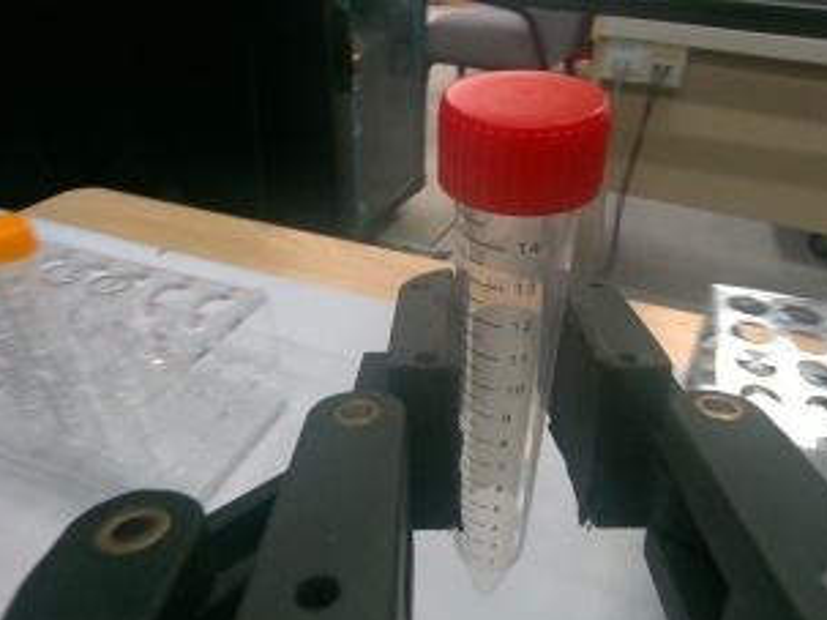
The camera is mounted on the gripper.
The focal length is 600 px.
What's the red cap near (522, 129)'s width?
0.7 inches
